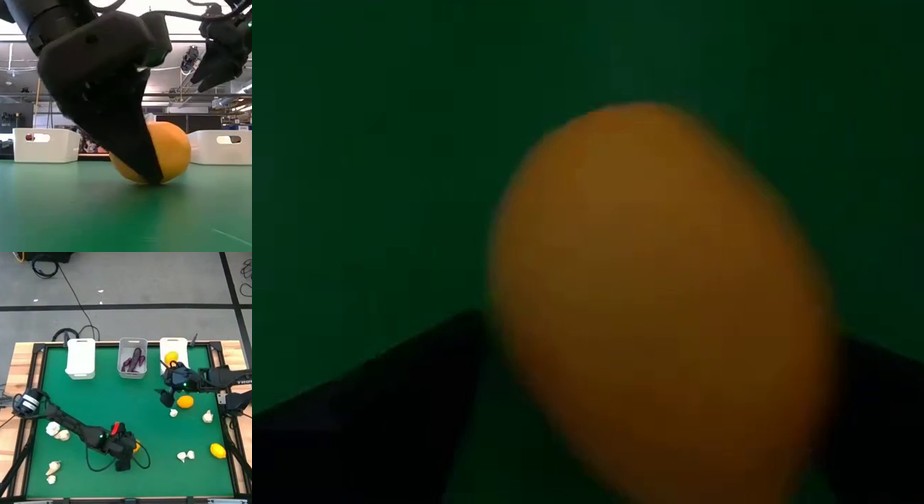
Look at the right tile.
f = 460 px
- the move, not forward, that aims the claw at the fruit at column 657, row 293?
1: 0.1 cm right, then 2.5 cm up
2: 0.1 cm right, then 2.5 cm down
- 1
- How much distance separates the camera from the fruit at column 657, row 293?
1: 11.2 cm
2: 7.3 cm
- 2
